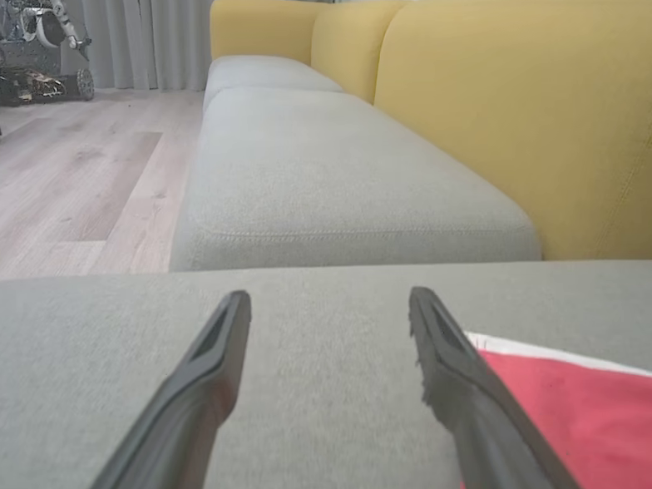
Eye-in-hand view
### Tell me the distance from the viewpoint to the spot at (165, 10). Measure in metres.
The camera is 3.120 metres from the spot at (165, 10).

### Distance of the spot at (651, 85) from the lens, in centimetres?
The camera is 52.1 centimetres from the spot at (651, 85).

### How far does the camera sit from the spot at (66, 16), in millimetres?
2659 millimetres.

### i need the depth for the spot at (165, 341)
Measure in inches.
It's about 11.1 inches away.

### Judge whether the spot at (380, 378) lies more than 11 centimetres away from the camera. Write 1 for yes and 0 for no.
1

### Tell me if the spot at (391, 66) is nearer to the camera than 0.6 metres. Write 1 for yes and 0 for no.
0

